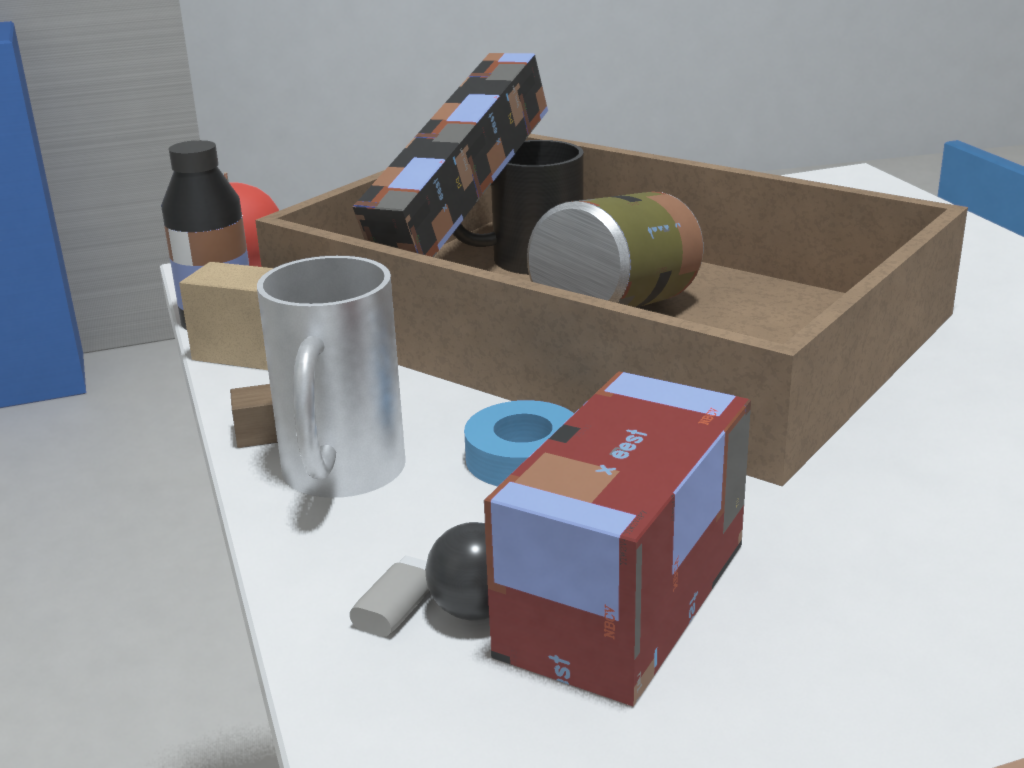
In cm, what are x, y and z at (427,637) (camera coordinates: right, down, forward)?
(-3.7, 11.0, 53.4)

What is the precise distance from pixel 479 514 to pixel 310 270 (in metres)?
0.16

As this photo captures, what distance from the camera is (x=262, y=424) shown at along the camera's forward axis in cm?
68.4

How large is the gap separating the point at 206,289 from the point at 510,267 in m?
0.24

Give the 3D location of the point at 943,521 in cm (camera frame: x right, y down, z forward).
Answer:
(21.1, 6.7, 60.1)

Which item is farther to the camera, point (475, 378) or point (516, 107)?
point (516, 107)

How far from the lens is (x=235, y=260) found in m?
0.82

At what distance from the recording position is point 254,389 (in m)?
0.69

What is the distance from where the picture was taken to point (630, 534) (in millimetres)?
458

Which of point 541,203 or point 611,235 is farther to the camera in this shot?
point 541,203

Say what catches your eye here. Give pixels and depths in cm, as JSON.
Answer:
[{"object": "mug", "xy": [340, 371], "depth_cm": 60.6}, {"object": "box", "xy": [454, 156], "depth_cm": 80.3}]

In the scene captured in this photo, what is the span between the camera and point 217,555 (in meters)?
1.78

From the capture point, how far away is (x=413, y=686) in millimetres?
506

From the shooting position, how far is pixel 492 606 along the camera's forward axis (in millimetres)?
506

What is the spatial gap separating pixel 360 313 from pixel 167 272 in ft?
1.27

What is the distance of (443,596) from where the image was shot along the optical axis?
1.723 feet

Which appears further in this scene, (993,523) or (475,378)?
(475,378)

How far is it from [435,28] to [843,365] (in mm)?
2484
